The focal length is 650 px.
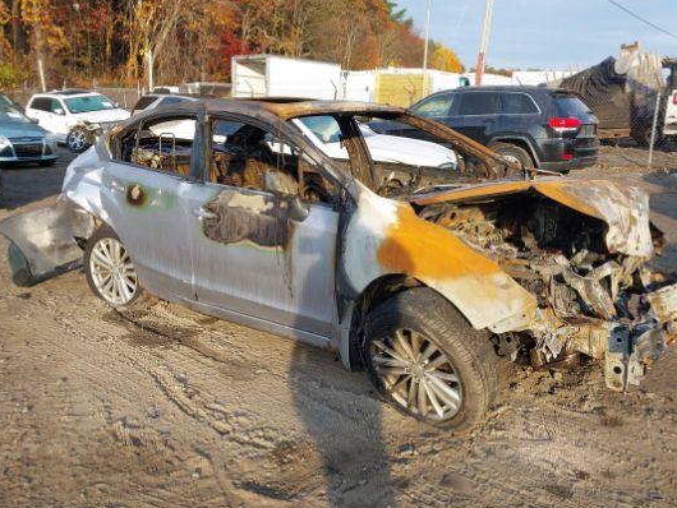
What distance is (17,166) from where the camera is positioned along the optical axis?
14.4 metres

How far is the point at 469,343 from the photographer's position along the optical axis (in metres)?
3.32

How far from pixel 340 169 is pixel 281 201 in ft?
1.38

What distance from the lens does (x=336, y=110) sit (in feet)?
15.0

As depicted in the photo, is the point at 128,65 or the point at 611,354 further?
the point at 128,65

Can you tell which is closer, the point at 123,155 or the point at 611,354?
the point at 611,354

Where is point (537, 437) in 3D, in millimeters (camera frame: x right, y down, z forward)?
(1080, 996, 3532)

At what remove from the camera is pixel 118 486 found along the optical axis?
10.2 ft

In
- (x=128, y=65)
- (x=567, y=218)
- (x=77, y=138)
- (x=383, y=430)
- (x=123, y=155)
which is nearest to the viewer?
(x=383, y=430)

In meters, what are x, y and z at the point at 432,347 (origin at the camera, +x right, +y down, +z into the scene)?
(0.50, 0.50, 3.44)

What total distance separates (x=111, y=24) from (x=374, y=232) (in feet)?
128

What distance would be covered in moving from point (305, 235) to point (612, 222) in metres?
1.77

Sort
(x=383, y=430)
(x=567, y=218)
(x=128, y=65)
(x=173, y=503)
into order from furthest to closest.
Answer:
1. (x=128, y=65)
2. (x=567, y=218)
3. (x=383, y=430)
4. (x=173, y=503)

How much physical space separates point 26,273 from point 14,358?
1280mm

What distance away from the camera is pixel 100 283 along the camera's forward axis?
5.42 metres

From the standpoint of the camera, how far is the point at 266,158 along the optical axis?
531cm

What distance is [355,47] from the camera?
5642 cm

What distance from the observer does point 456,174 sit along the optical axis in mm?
5120

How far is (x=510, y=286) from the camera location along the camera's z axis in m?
3.29

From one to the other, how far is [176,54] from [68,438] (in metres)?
35.8

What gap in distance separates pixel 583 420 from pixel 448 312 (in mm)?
1087

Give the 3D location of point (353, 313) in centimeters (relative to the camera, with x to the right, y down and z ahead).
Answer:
(9, 35, 377)

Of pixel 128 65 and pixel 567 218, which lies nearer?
pixel 567 218
